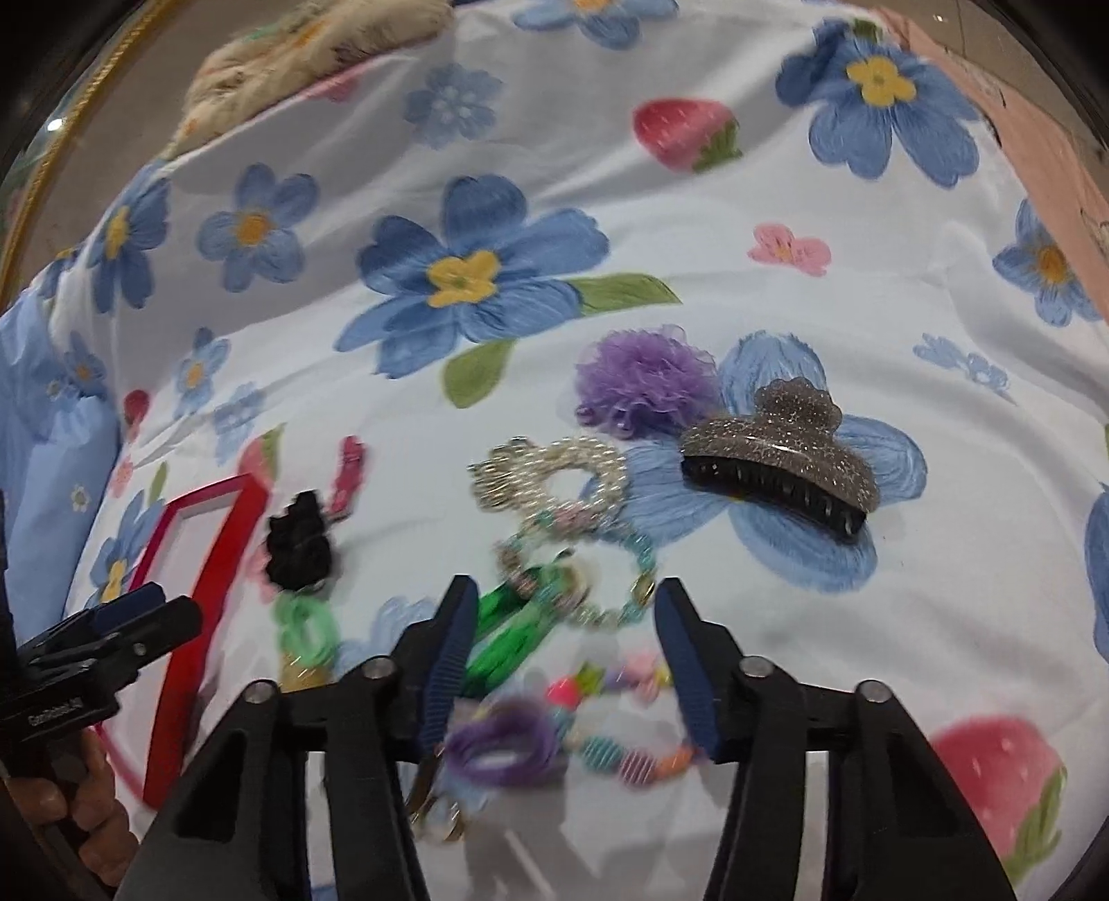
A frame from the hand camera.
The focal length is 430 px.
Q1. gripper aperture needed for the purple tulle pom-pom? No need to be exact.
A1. Roughly 0.08 meters.

